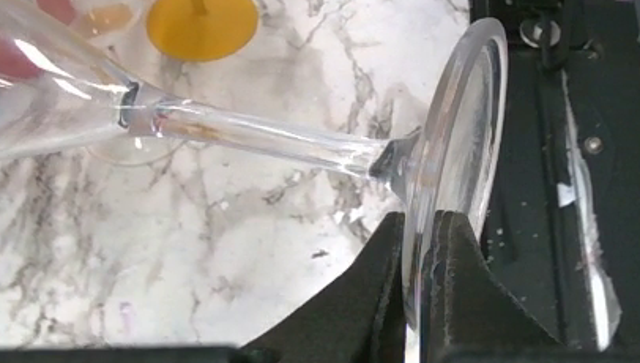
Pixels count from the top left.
depth at the spot at (327, 196) (cm) = 42
depth at the spot at (412, 35) (cm) = 48
depth at the spot at (44, 332) (cm) = 39
depth at the spot at (347, 38) (cm) = 49
